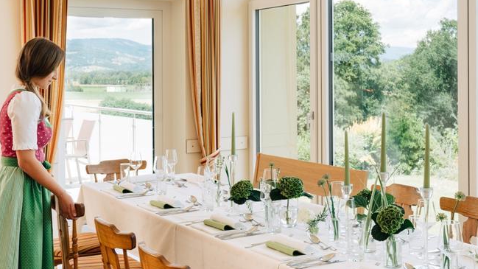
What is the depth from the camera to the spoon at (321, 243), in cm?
310.7
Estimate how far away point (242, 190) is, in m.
3.516
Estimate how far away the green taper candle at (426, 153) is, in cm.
258.0
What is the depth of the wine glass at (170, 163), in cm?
457.4
